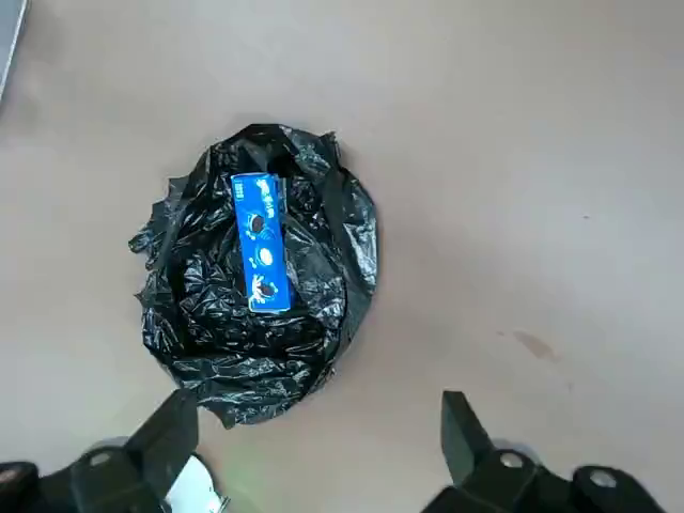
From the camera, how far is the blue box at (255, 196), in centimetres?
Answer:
around 49.4 centimeters
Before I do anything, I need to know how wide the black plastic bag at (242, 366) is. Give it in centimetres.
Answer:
around 35.9 centimeters
